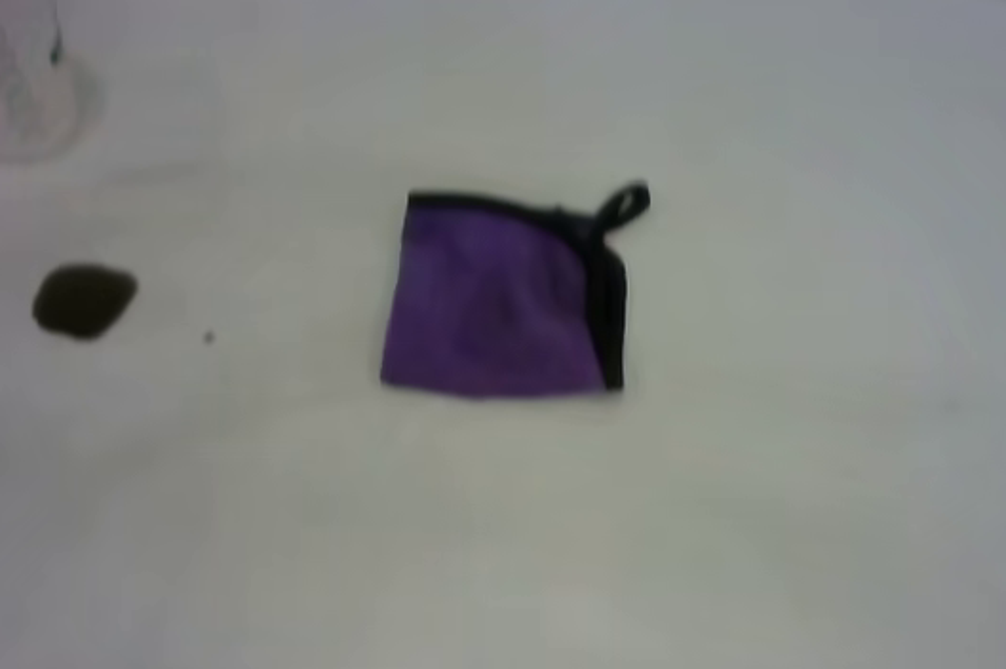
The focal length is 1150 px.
In reality, the stain at x=82, y=299 is 44 mm wide.
